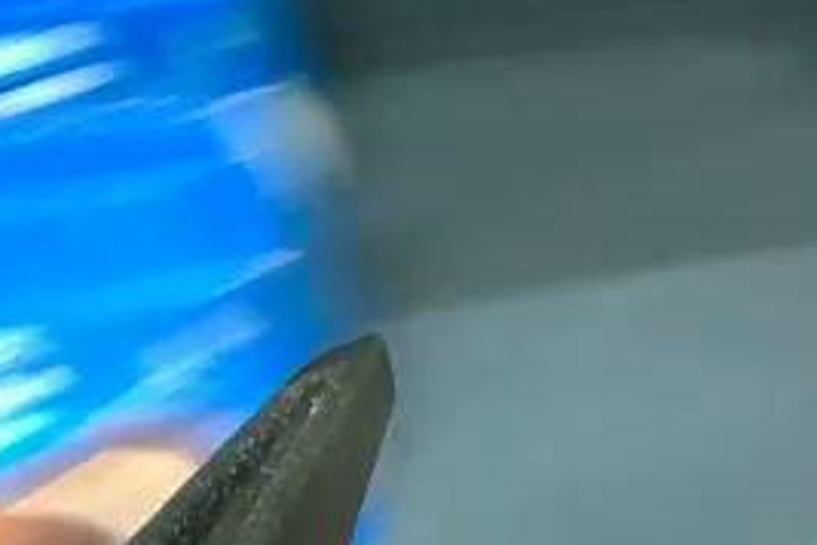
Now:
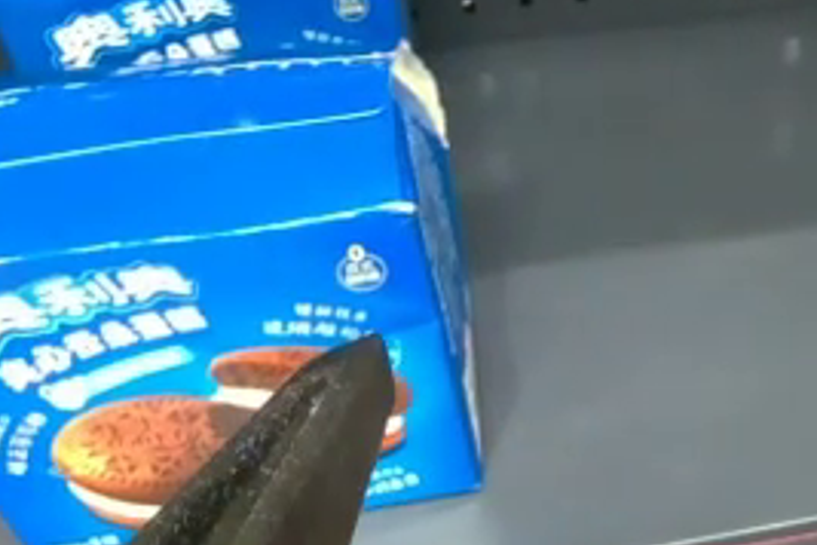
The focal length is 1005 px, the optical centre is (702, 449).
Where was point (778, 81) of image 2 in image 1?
[695, 103]
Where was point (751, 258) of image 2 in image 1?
[667, 290]
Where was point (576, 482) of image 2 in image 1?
[485, 537]
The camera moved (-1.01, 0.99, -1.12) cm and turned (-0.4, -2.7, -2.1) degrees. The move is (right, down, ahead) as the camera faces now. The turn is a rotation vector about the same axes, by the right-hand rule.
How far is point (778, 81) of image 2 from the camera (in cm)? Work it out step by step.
Match in image 1: (695, 103)
Lens distortion: small
Corrected for the turn = (695, 103) rotated by (0.4, 2.7, 2.1) degrees = (755, 96)
Shift in x = 755 - 778 = -23 px
Pixels from centre = 755 - 702 = 53 px
Depth = (focal length × move right - pixels from centre × move ahead) / shift = (1005 × (-1.01) - 53 × (-1.12)) / (-23) = (-1015.05 - (-59.36)) / (-23) = -955.69 / (-23) = 41.6 cm
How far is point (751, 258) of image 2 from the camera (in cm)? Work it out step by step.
Match in image 1: (667, 290)
Lens distortion: small
Corrected for the turn = (667, 290) rotated by (0.4, 2.7, 2.1) degrees = (720, 283)
Shift in x = 720 - 751 = -31 px
Pixels from centre = 720 - 702 = 18 px
Depth = (focal length × move right - pixels from centre × move ahead) / shift = (1005 × (-1.01) - 18 × (-1.12)) / (-31) = (-1015.05 - (-20.16)) / (-31) = -994.89 / (-31) = 32.1 cm
